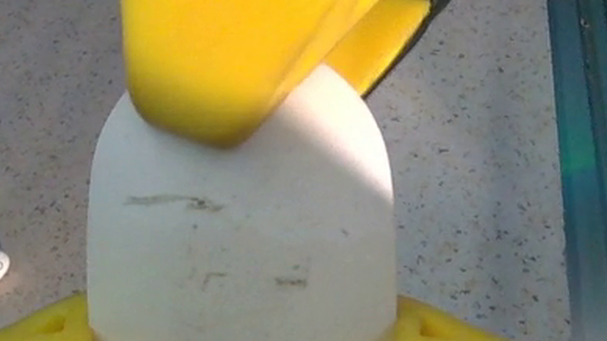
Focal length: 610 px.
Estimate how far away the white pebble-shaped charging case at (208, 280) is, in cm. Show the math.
Actual size ≈ 3.8 cm
Edge pixels: (86, 284), (394, 275)
Size in pixels = √((394 - 86)² + (284 - 275)²) = 308 px
Depth = focal length · actual size / size in pixels = 610 · 3.8 / 308 = 7.5 cm
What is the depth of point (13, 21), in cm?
41.5
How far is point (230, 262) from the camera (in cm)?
7.3
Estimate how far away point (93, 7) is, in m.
0.42
